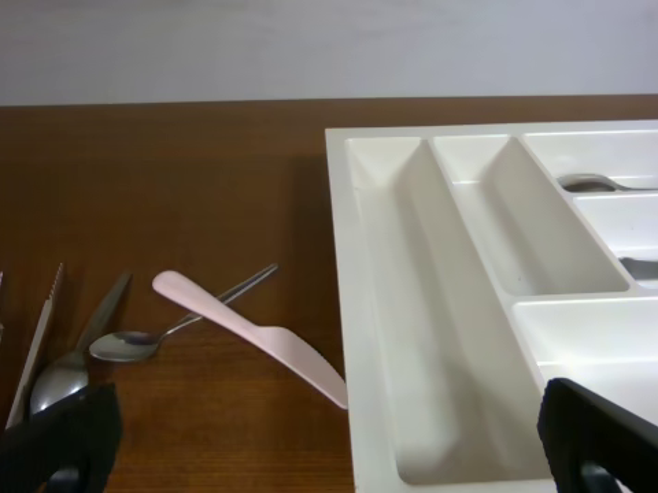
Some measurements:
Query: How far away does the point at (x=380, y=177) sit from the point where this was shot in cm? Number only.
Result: 42.4
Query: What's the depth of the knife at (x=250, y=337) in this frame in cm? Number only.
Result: 29.5
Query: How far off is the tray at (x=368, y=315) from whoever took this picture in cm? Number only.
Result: 24.4
